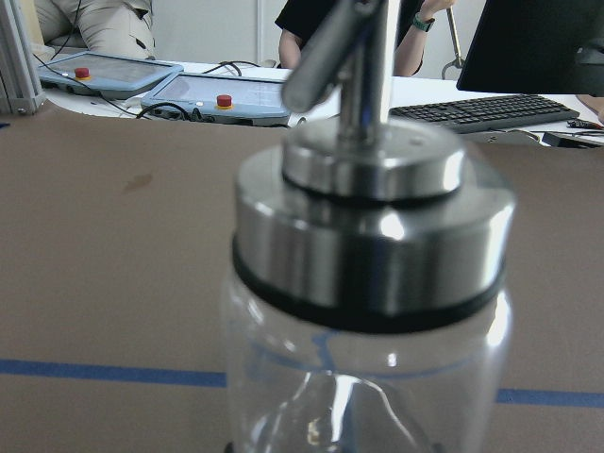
Q1. Which object has the greater depth, the spot at (494, 128) or the spot at (201, 341)? Answer in a sentence.
A1. Comparing the spot at (494, 128) with the spot at (201, 341), the object at greater depth is the spot at (494, 128).

